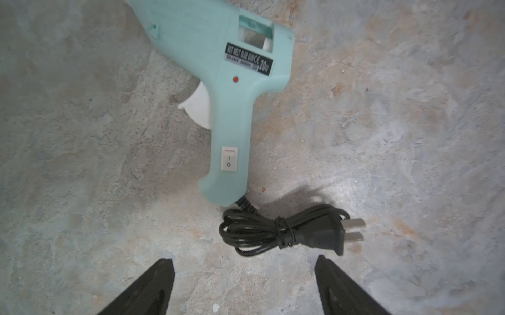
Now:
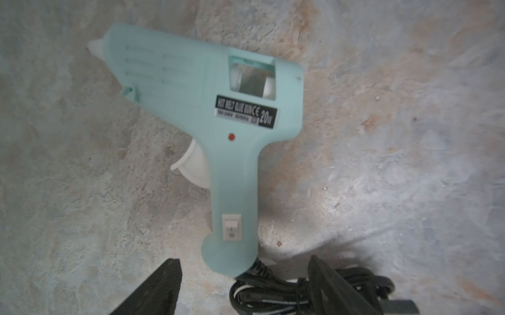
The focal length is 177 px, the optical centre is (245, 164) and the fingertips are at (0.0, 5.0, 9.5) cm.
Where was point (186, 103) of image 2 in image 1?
[200, 47]
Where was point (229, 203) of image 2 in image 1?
[228, 137]
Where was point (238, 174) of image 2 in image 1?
[238, 113]
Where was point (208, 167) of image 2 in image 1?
[212, 106]
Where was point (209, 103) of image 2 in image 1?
[220, 48]
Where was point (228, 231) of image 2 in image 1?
[226, 161]
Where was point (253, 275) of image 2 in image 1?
[241, 210]
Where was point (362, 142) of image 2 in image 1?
[331, 104]
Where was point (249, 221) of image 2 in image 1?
[243, 156]
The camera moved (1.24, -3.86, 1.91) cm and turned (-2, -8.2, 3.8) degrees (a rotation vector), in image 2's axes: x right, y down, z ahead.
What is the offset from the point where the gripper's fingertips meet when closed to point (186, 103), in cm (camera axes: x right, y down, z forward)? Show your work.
In image 1: (200, 47)
Lens distortion: small
Without the rotation = (200, 47) rotated by (2, 8.2, -3.8) degrees = (218, 44)
Disparity in y = 44 - 103 = -59 px
Pixels from centre = 44 - 164 = -120 px
Depth = (focal length * move down - pixels from centre * move ahead) / disparity = (177 * (-3.86) - (-120) * 1.91) / (-59) = (-683.22 - (-229.2)) / (-59) = -454.02 / (-59) = 7.7 cm
Right of the camera: about -2.6 cm
Down from the camera: about -2.5 cm
From the fingertips = (right, down, depth) - fingertips = (-2.6, -2.5, 7.7) - (0.0, 5.0, 9.5) = (-2.6, -7.5, -1.8) cm
Is that point where the fingertips would close? no
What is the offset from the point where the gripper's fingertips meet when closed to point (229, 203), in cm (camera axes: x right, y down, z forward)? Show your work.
In image 1: (228, 137)
Lens distortion: small
Without the rotation = (228, 137) rotated by (2, 8.2, -3.8) degrees = (251, 131)
Disparity in y = 131 - 203 = -72 px
Pixels from centre = 131 - 164 = -33 px
Depth = (focal length * move down - pixels from centre * move ahead) / disparity = (177 * (-3.86) - (-33) * 1.91) / (-72) = (-683.22 - (-63.03)) / (-72) = -620.19 / (-72) = 8.6 cm
Right of the camera = (x - centre x) * depth / focal length = (229 - 245) * 8.6 / 177 = -0.8 cm
Down from the camera = (y - centre y) * depth / focal length = (203 - 164) * 8.6 / 177 = 1.9 cm
From the fingertips = (right, down, depth) - fingertips = (-0.8, 1.9, 8.6) - (0.0, 5.0, 9.5) = (-0.8, -3.1, -0.9) cm
Is that point where the fingertips would close? no
